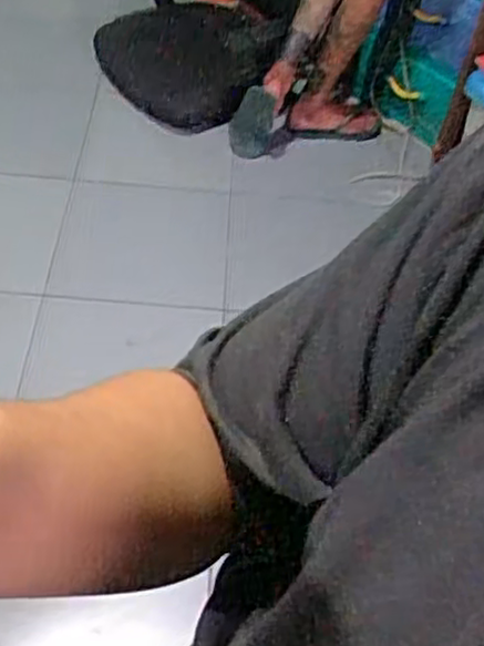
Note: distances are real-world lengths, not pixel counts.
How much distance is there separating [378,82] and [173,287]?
71.4 cm

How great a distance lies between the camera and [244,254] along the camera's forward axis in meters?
1.943

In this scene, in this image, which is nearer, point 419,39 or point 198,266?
point 419,39

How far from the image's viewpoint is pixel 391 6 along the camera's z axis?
174.0 cm

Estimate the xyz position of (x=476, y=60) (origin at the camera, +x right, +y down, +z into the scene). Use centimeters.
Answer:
(46.5, -52.2, 157.2)

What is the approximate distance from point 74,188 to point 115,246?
0.606ft

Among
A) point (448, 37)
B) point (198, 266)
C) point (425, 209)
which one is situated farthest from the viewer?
point (198, 266)

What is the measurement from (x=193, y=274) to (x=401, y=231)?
1764 mm

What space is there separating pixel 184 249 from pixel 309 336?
1.726 meters

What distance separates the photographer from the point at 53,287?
2014 millimetres

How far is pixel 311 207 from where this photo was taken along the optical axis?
1.971m

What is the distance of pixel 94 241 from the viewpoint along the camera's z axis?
1.932m

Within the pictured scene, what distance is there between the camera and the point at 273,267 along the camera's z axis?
1.978 meters

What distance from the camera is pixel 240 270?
76.85 inches

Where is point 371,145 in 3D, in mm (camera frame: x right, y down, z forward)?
(336, -462, 2050)

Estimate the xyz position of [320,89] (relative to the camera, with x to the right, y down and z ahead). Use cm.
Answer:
(19.0, -56.6, 189.5)

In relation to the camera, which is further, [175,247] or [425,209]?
[175,247]

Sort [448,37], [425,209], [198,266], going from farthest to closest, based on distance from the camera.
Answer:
[198,266] > [448,37] > [425,209]

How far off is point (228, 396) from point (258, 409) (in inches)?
0.60

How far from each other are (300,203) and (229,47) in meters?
0.409

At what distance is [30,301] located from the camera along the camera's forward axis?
1.712 meters

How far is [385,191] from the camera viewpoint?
201.2cm
